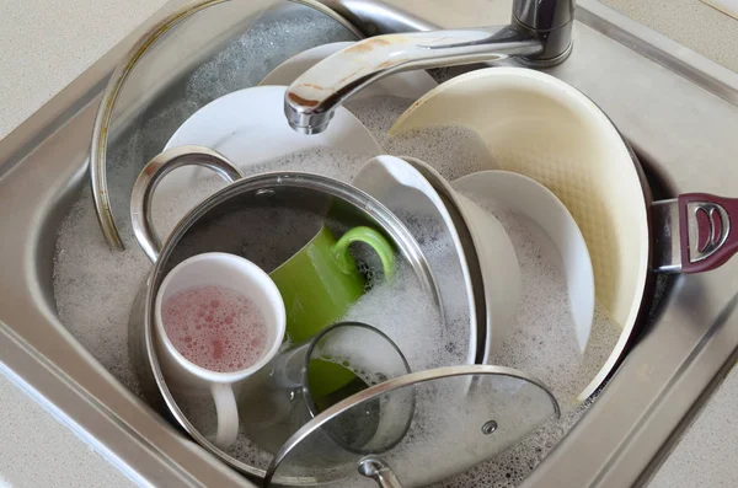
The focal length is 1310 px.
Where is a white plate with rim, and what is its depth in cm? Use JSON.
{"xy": [255, 135], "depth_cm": 103.7}
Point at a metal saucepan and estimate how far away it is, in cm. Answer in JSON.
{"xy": [233, 237], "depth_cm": 95.6}
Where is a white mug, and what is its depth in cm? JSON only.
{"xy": [207, 377], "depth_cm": 86.5}
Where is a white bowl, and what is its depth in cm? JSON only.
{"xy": [418, 203], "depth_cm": 97.6}
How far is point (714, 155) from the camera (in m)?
0.995
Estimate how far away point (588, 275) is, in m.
0.977
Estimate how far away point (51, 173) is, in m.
0.984
